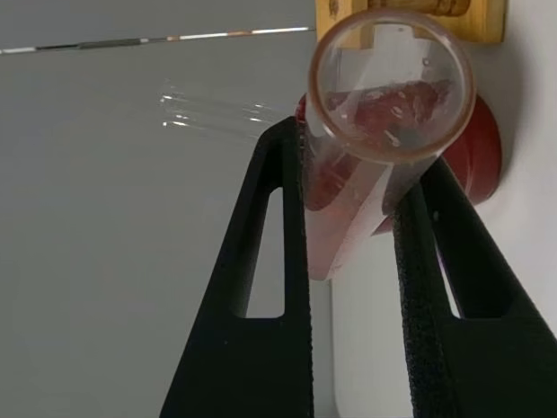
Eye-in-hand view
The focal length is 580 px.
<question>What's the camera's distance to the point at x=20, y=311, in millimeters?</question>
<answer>Somewhere near 474 mm.</answer>
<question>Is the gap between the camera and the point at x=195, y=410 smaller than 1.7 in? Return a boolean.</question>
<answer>false</answer>
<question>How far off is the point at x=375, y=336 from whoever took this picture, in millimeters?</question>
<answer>Somewhere near 492 mm.</answer>
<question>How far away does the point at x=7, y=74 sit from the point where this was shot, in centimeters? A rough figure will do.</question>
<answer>41 cm, roughly.</answer>
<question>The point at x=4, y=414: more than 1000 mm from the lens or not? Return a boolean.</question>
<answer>false</answer>
